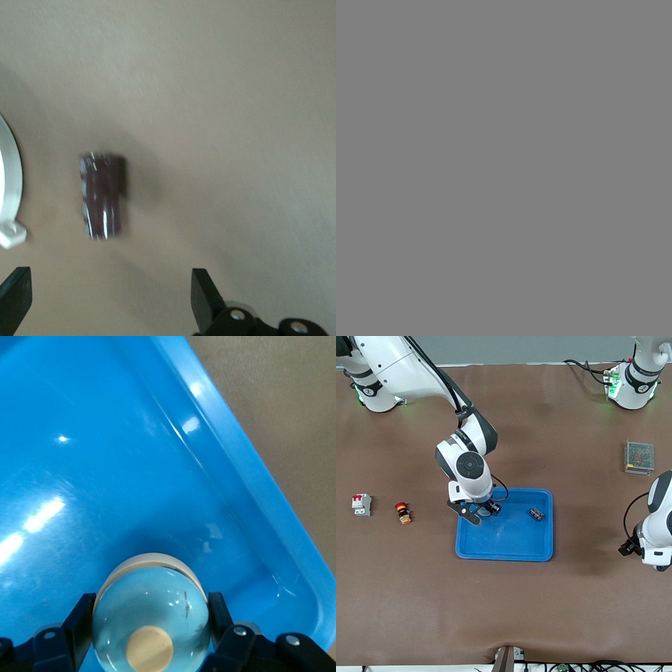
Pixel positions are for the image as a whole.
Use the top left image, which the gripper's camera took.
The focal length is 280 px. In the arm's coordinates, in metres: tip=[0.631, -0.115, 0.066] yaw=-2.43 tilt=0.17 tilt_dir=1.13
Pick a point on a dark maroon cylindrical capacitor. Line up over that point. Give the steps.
Dark maroon cylindrical capacitor: at (102, 196)
Where the gripper would land: (130, 239)
Offset right in the picture ≈ -0.015 m
Offset up in the picture ≈ 0.043 m
Picture right, in the arm's axes = (cos(yaw), sin(yaw)) = (cos(-2.43), sin(-2.43)) = (-0.757, -0.653)
Picture up, in the arm's axes = (-sin(yaw), cos(yaw)) = (0.653, -0.757)
Move = offset right × picture right + offset up × picture up = -0.015 × (-0.757, -0.653) + 0.043 × (0.653, -0.757) = (0.039, -0.023) m
Goal = tip + move = (0.631, -0.115) + (0.039, -0.023) = (0.670, -0.138) m
Distance to move = √(0.039² + (-0.023)²) = 0.045 m
Already lined up (within 0.02 m)? 0.045 ≥ 0.02, so no
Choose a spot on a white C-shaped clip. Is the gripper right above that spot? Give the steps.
White C-shaped clip: at (3, 167)
Where the gripper would land: (130, 239)
Offset right in the picture ≈ -0.093 m
Offset up in the picture ≈ 0.062 m
Picture right, in the arm's axes = (cos(yaw), sin(yaw)) = (cos(-2.43), sin(-2.43)) = (-0.757, -0.653)
Picture up, in the arm's axes = (-sin(yaw), cos(yaw)) = (0.653, -0.757)
Move = offset right × picture right + offset up × picture up = -0.093 × (-0.757, -0.653) + 0.062 × (0.653, -0.757) = (0.111, 0.014) m
Goal = tip + move = (0.631, -0.115) + (0.111, 0.014) = (0.742, -0.101) m
Distance to move = √(0.111² + 0.014²) = 0.112 m
Lined up (within 0.02 m)? 0.112 ≥ 0.02, so no
